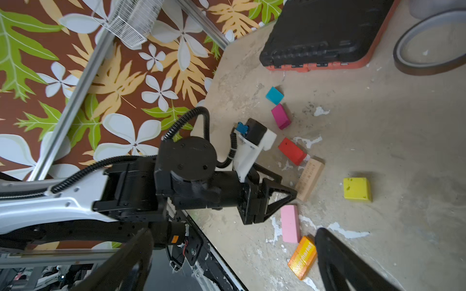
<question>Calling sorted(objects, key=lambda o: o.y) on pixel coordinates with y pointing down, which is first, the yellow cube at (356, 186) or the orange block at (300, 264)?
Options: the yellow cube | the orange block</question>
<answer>the yellow cube</answer>
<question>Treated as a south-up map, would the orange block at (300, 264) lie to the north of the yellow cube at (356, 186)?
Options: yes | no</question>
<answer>yes</answer>
